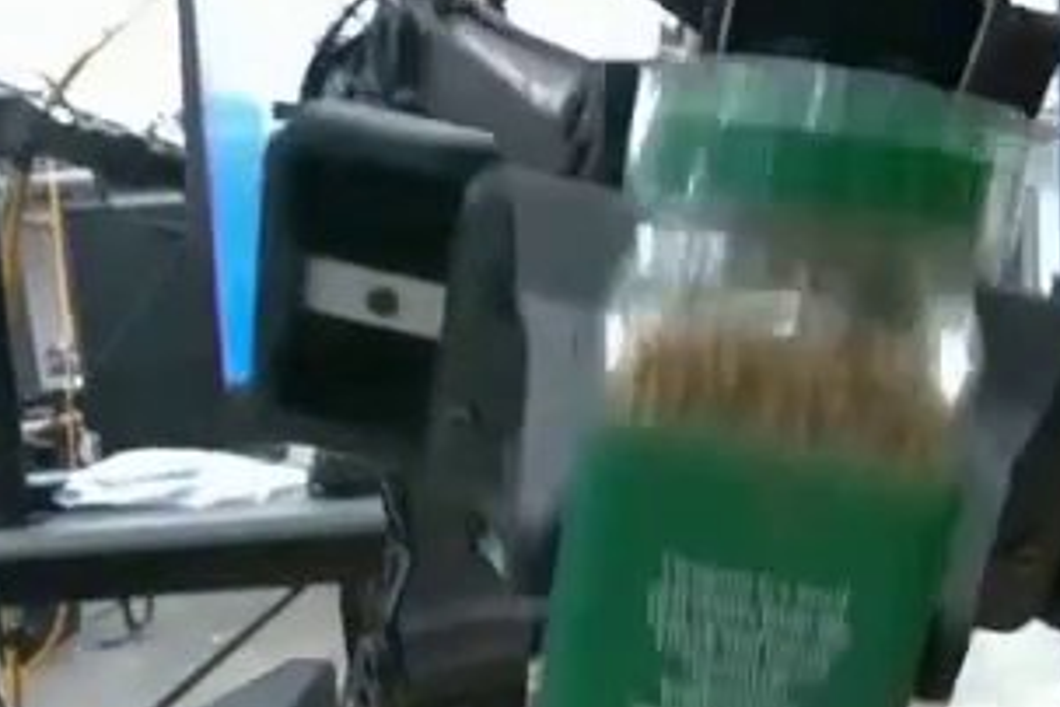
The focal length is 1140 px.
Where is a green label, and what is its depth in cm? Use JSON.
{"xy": [750, 554], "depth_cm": 12.1}
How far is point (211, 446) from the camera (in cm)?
125.8
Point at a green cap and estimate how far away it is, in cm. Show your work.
Position in the image: (771, 131)
Edge pixels: (641, 127), (1022, 154)
Span in the image = √((1022 − 641)² + (154 − 127)²) = 382 px
Actual span ≈ 4.2 cm
Distance from the camera = focal length × actual span ÷ span in the image = 1140 × 4.2 ÷ 382 = 12.5 cm
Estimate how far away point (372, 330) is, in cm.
20.1
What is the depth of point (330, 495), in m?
1.054
